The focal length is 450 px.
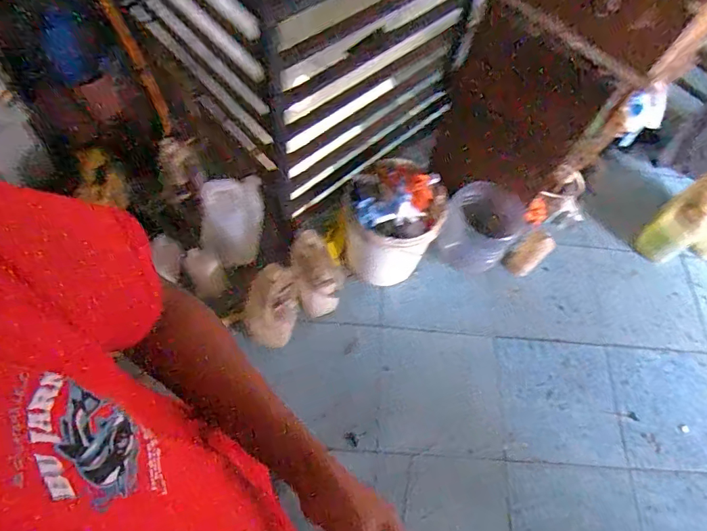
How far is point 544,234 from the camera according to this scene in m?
1.500

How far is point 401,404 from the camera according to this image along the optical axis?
1.547 metres

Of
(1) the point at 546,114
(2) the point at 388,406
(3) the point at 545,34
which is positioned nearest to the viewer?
(3) the point at 545,34

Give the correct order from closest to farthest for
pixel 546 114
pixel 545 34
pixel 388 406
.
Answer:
pixel 545 34 → pixel 546 114 → pixel 388 406

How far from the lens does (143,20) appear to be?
1156mm

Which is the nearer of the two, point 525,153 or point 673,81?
point 525,153

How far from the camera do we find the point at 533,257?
5.054ft

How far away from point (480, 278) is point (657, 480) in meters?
0.816

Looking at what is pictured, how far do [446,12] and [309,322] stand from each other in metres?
1.041

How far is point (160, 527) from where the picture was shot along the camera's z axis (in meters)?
0.430

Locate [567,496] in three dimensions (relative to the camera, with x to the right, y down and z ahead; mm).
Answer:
(649, 699, 1369)

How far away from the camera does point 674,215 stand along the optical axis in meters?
1.621

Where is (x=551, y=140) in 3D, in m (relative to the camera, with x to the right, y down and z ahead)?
(0.624, -0.394, 1.429)

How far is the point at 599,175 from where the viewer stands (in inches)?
78.80

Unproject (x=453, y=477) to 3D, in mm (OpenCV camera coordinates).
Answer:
(317, 670, 1434)

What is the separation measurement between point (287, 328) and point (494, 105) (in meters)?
0.960

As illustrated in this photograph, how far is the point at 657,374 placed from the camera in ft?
5.081

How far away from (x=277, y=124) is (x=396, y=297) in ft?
2.489

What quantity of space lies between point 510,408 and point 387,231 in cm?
72.4

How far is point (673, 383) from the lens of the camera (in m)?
1.536

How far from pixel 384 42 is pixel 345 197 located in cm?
49.1

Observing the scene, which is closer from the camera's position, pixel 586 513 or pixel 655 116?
pixel 586 513

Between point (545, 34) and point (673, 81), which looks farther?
point (673, 81)
